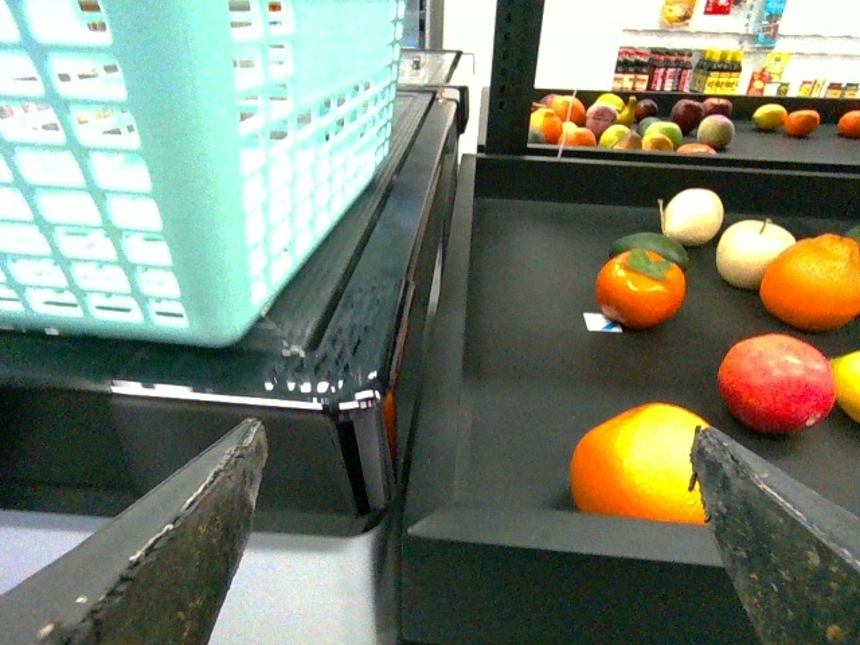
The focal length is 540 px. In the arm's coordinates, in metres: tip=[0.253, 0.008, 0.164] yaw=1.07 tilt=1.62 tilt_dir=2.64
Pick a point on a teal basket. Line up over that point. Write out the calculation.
Teal basket: pixel (202, 163)
Where the gripper would land: (463, 582)
Offset right in the picture ≈ -0.076 m
Offset up in the picture ≈ 0.078 m
Picture right, in the arm's axes = (cos(yaw), sin(yaw)) = (cos(1.07), sin(1.07)) = (0.480, 0.877)
Picture up, in the arm's axes = (-sin(yaw), cos(yaw)) = (-0.877, 0.480)
Move = offset right · picture right + offset up · picture up = -0.076 · (0.480, 0.877) + 0.078 · (-0.877, 0.480) = (-0.105, -0.029) m
Target = tip + move = (0.253, 0.008) + (-0.105, -0.029) = (0.148, -0.021) m
Length of the move = √((-0.105)² + (-0.029)²) = 0.109 m
Lined up already (within 0.02 m)? 0.109 ≥ 0.02, so no
